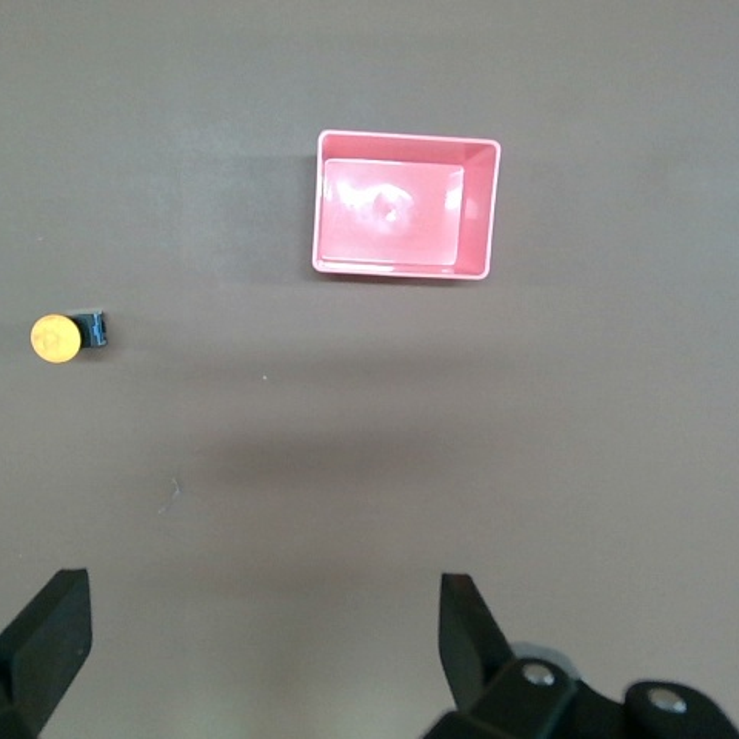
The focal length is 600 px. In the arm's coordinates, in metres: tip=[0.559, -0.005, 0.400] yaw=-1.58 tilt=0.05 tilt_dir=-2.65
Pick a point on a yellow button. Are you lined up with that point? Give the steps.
Yellow button: at (54, 337)
Going straight down, the gripper lands at: (285, 368)
Error right in the image ~ -0.181 m
Error up in the image ~ 0.039 m
Image right, in the arm's axes = (cos(yaw), sin(yaw)) = (cos(-1.58), sin(-1.58)) = (-0.009, -1.000)
Image up, in the arm's axes = (-sin(yaw), cos(yaw)) = (1.000, -0.009)
Move = error right * image right + error up * image up = -0.181 * (-0.009, -1.000) + 0.039 * (1.000, -0.009) = (0.041, 0.181) m
Goal = tip + move = (0.559, -0.005) + (0.041, 0.181) = (0.600, 0.176) m
Length of the move = sqrt(0.041**2 + 0.181**2) = 0.186 m
Lined up (within 0.02 m)? 0.186 >= 0.02, so no
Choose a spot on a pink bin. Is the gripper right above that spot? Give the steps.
Pink bin: at (404, 200)
Going straight down, the gripper lands at: (285, 368)
Error right in the image ~ 0.111 m
Error up in the image ~ 0.152 m
Image right, in the arm's axes = (cos(yaw), sin(yaw)) = (cos(-1.58), sin(-1.58)) = (-0.009, -1.000)
Image up, in the arm's axes = (-sin(yaw), cos(yaw)) = (1.000, -0.009)
Move = error right * image right + error up * image up = 0.111 * (-0.009, -1.000) + 0.152 * (1.000, -0.009) = (0.151, -0.112) m
Goal = tip + move = (0.559, -0.005) + (0.151, -0.112) = (0.710, -0.117) m
Length of the move = sqrt(0.151**2 + (-0.112)**2) = 0.188 m
Lined up (within 0.02 m)? 0.188 >= 0.02, so no
